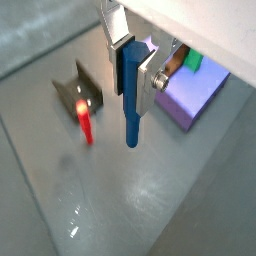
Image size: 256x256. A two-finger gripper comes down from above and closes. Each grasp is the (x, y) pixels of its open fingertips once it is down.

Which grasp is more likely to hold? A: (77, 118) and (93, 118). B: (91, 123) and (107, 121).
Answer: A

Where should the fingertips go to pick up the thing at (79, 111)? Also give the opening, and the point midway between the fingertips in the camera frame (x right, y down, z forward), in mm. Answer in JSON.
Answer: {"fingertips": [[75, 124], [94, 116]], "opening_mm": 42, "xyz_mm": [-86, -12, 334]}

